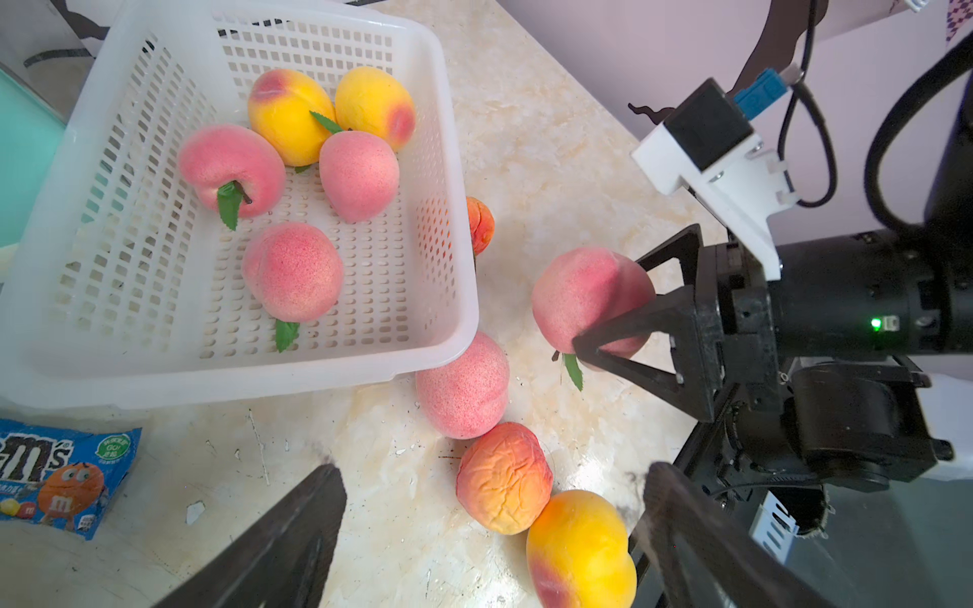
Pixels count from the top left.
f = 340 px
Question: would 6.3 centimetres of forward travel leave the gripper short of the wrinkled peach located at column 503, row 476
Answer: Yes

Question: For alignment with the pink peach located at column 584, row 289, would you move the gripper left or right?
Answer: Looks like right.

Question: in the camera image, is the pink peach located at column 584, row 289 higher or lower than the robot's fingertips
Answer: In the camera image, the pink peach located at column 584, row 289 appears higher than the robot's fingertips.

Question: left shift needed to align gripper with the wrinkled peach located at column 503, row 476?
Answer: No

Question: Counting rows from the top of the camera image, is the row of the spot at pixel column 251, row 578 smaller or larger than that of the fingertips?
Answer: The row number is larger for the spot at pixel column 251, row 578.

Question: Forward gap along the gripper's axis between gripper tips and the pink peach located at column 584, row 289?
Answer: I'd say 0.133 metres.

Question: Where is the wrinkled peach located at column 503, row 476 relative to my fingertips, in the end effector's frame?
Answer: Move the gripper 0.010 metres to the right, 0.134 metres down and 0.101 metres forward.

